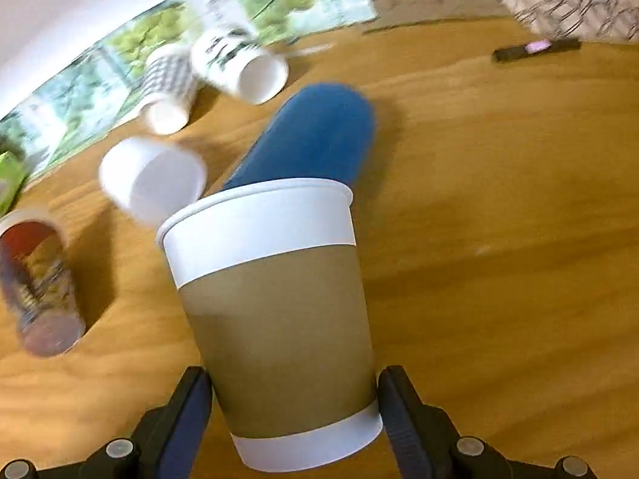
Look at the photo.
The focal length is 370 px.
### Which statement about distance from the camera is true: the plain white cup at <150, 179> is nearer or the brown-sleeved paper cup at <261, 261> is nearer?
the brown-sleeved paper cup is nearer

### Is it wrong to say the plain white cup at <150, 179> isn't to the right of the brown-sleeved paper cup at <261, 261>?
no

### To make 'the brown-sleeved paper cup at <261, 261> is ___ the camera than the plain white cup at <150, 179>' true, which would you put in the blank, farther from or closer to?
closer to

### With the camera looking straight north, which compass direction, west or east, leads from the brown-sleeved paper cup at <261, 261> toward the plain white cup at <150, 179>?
west

